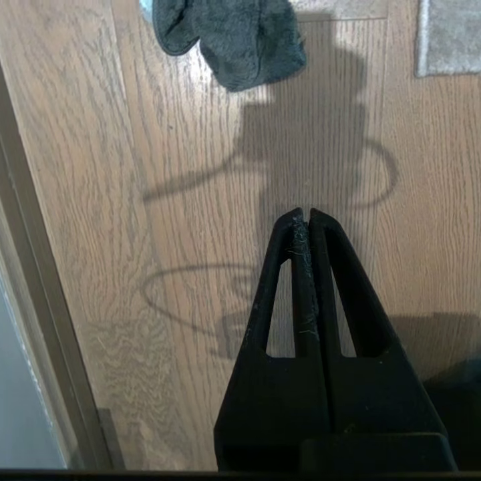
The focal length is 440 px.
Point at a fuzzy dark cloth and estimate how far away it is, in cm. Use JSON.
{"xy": [243, 29], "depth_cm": 34.2}
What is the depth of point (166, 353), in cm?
56.5
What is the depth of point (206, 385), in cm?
58.6
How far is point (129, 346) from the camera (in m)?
0.561
